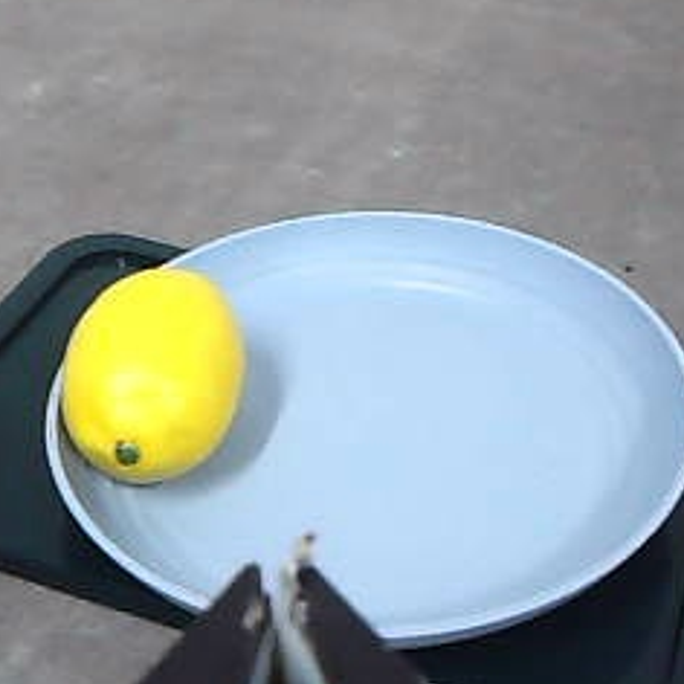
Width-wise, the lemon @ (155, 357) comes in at 5.4 centimeters.
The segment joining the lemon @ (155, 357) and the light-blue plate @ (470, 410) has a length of 11.0 centimeters.
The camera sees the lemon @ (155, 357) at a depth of 37.9 centimeters.
